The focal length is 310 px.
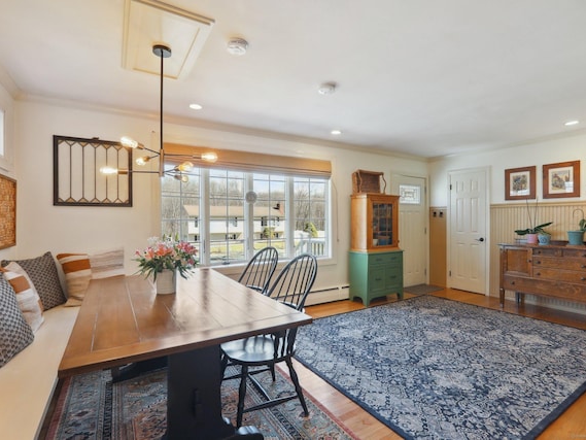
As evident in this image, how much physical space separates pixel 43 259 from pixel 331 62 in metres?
2.89

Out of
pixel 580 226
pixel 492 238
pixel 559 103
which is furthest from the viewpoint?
pixel 492 238

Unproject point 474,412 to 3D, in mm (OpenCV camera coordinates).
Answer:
(1155, 1225, 1968)

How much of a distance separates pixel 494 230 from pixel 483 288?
36.8 inches

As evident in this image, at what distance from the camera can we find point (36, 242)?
286 centimetres

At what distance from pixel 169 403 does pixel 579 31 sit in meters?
3.09

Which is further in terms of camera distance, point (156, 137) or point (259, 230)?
point (259, 230)

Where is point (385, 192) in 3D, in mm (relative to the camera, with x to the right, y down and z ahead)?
(1559, -469, 5205)

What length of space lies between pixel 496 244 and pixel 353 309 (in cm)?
253

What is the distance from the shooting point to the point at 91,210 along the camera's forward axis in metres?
3.08

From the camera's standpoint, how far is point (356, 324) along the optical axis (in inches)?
142

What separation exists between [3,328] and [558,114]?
16.6ft

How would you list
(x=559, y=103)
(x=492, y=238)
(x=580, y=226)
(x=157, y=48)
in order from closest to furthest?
(x=157, y=48) → (x=559, y=103) → (x=580, y=226) → (x=492, y=238)

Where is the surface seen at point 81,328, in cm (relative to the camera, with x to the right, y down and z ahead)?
(-97, 50, 144)

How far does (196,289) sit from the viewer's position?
87.2 inches

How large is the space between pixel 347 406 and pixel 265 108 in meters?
2.73

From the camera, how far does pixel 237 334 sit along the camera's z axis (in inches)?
54.1

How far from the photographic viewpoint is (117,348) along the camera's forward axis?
4.02 ft

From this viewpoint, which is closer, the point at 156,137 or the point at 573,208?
the point at 156,137

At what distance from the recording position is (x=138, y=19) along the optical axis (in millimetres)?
1709

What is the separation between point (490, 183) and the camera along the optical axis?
4.89 meters

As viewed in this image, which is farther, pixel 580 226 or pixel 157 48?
pixel 580 226

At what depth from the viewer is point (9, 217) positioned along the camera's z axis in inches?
102
